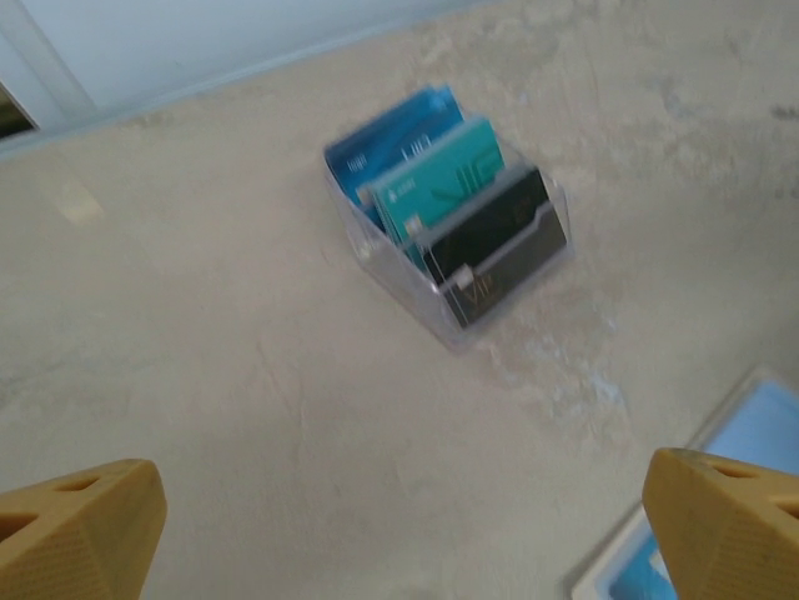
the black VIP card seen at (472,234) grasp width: 3 centimeters.
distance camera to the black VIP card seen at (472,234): 27 centimeters.
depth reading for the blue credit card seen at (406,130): 29 centimeters.
